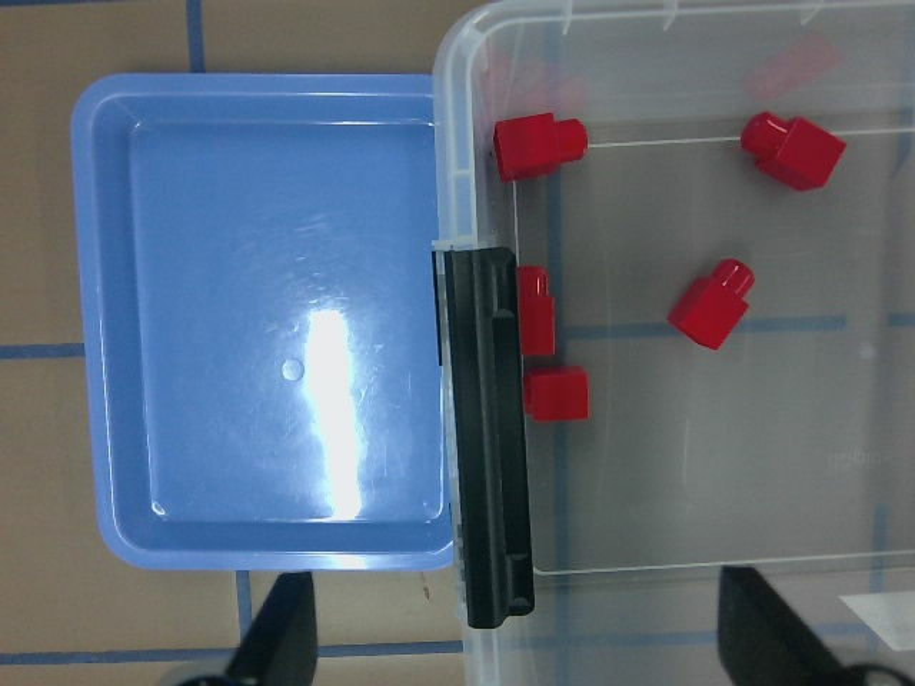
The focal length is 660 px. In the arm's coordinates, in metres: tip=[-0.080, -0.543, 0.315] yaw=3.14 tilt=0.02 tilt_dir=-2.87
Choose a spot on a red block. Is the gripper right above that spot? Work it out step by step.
Red block: pixel (709, 310)
Spot straight below the gripper: (486, 440)
Offset right in the picture ≈ 0.151 m
Offset up in the picture ≈ 0.046 m
Picture right, in the arm's axes = (cos(yaw), sin(yaw)) = (cos(3.14), sin(3.14)) = (-1.000, 0.002)
Picture up, in the arm's axes = (-sin(yaw), cos(yaw)) = (-0.002, -1.000)
Move = offset right × picture right + offset up × picture up = 0.151 × (-1.000, 0.002) + 0.046 × (-0.002, -1.000) = (-0.151, -0.046) m
Target = tip + move = (-0.080, -0.543) + (-0.151, -0.046) = (-0.231, -0.589) m
Length of the move = √((-0.151)² + (-0.046)²) = 0.158 m
Lined up (within 0.02 m)? 0.158 ≥ 0.02, so no
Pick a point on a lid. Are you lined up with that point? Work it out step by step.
Lid: pixel (255, 210)
Spot straight below the gripper: (486, 440)
Offset right in the picture ≈ -0.147 m
Offset up in the picture ≈ 0.120 m
Picture right, in the arm's axes = (cos(yaw), sin(yaw)) = (cos(3.14), sin(3.14)) = (-1.000, 0.002)
Picture up, in the arm's axes = (-sin(yaw), cos(yaw)) = (-0.002, -1.000)
Move = offset right × picture right + offset up × picture up = -0.147 × (-1.000, 0.002) + 0.120 × (-0.002, -1.000) = (0.147, -0.120) m
Target = tip + move = (-0.080, -0.543) + (0.147, -0.120) = (0.067, -0.663) m
Length of the move = √(0.147² + (-0.120)²) = 0.190 m
Lined up (within 0.02 m)? 0.190 ≥ 0.02, so no
